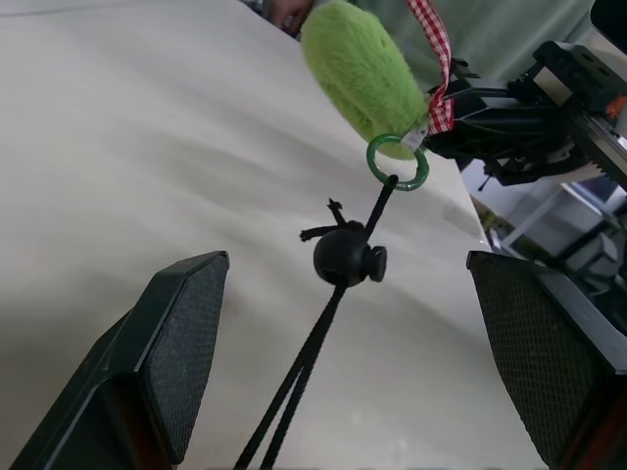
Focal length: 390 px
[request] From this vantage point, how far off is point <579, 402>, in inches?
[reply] The depth is 2.4 inches.
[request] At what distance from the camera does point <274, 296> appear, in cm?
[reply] Looks like 16.5 centimetres.
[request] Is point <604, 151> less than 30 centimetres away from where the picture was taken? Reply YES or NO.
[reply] YES
